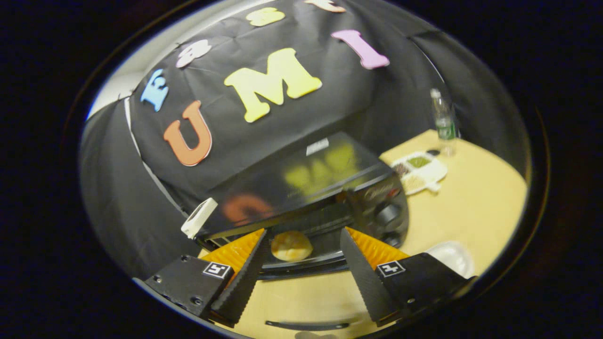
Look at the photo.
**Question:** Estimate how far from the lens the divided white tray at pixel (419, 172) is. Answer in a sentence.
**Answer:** Its depth is about 33.6 cm.

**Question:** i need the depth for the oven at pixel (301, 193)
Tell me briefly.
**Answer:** 18.0 cm or so.

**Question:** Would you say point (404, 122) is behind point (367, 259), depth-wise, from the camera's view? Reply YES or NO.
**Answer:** YES

